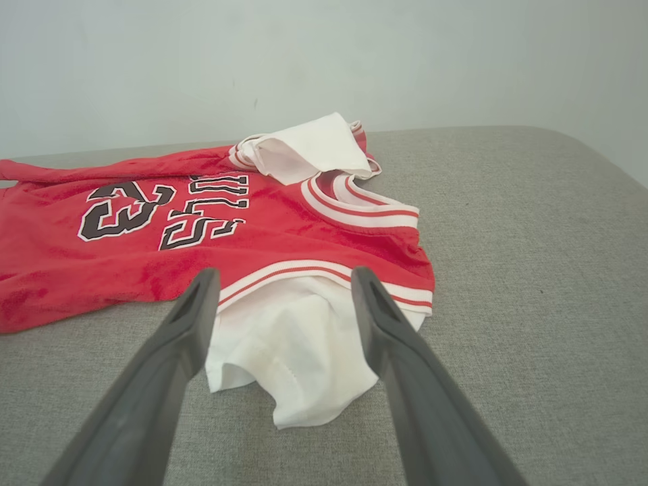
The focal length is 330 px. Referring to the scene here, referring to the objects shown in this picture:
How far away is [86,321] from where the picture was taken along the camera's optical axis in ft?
0.71

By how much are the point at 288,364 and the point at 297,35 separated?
19.79 inches

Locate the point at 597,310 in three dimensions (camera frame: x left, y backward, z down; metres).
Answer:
(-0.178, -0.228, 0.044)

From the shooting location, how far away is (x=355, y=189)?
26.9 centimetres

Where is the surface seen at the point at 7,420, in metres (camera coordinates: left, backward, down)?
(0.188, -0.176, 0.106)

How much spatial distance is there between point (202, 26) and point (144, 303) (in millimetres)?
461

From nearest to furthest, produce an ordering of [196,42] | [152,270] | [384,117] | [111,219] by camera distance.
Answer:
[152,270]
[111,219]
[196,42]
[384,117]

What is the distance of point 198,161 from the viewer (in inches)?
12.82

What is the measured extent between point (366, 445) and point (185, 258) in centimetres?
16.0

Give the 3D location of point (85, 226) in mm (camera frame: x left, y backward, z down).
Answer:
(211, -276, -15)

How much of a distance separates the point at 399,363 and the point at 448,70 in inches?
22.92

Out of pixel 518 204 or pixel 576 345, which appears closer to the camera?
pixel 576 345

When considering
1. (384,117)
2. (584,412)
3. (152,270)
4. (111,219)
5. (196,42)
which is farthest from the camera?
(384,117)

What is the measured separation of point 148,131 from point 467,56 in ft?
1.82

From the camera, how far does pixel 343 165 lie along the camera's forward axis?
30.9 centimetres

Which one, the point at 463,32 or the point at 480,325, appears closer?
the point at 480,325

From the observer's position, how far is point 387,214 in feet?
0.79

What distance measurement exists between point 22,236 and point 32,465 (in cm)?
19.5

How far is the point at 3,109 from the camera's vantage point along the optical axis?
0.55 meters

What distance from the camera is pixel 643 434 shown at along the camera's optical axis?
175mm

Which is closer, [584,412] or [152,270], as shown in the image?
[584,412]

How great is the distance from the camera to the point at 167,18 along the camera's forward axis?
0.48 m

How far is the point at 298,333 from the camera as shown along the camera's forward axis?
18.2cm
